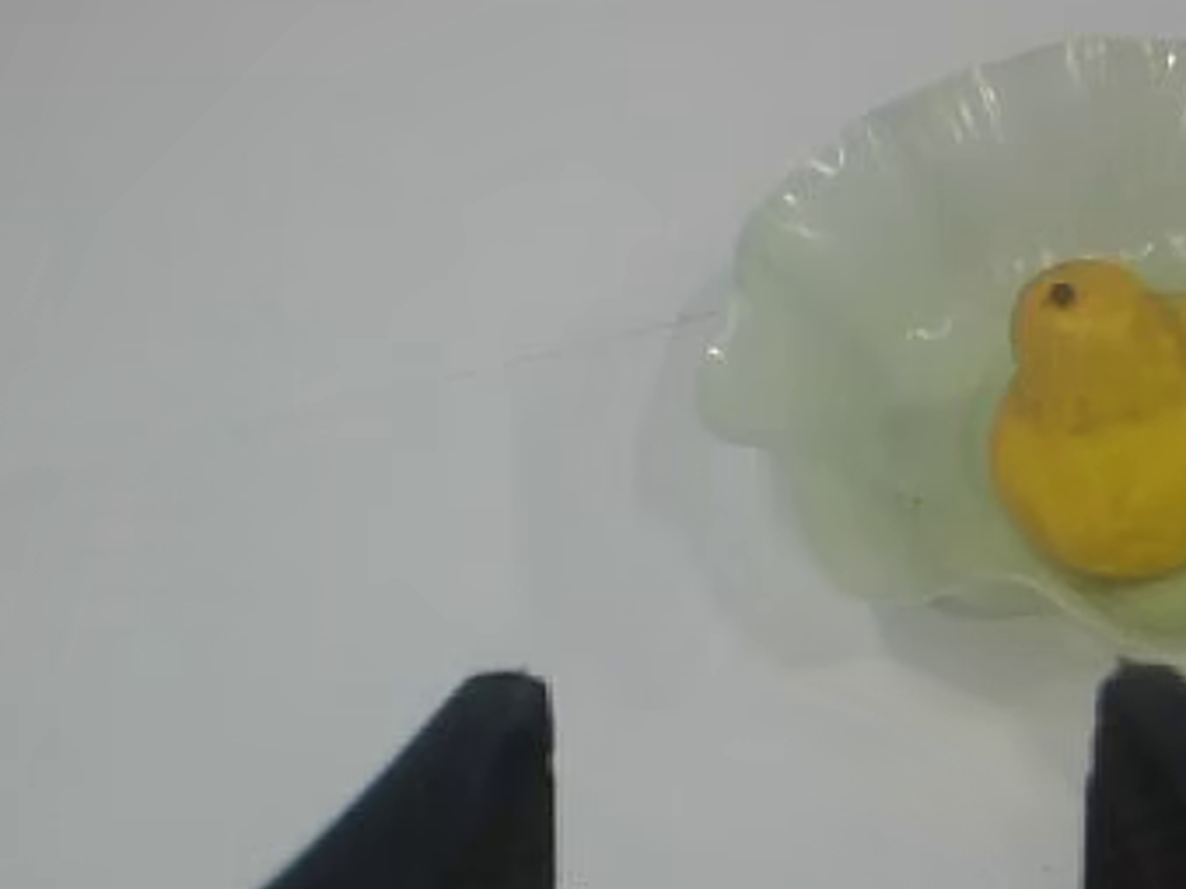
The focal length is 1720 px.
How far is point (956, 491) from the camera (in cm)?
46.7
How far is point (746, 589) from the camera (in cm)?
45.9
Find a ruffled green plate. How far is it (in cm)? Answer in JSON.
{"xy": [820, 309], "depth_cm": 48.7}
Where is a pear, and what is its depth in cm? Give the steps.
Position in the image: (1135, 421)
Opposite edges: (1112, 584), (1174, 296)
Span in the image = sqrt((1174 - 1112)^2 + (584 - 296)^2) = 295 px
Real span: about 7.2 cm
Depth = focal length * real span / span in the image = 1720 * 7.2 / 295 = 42.0 cm
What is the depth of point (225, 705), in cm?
46.2
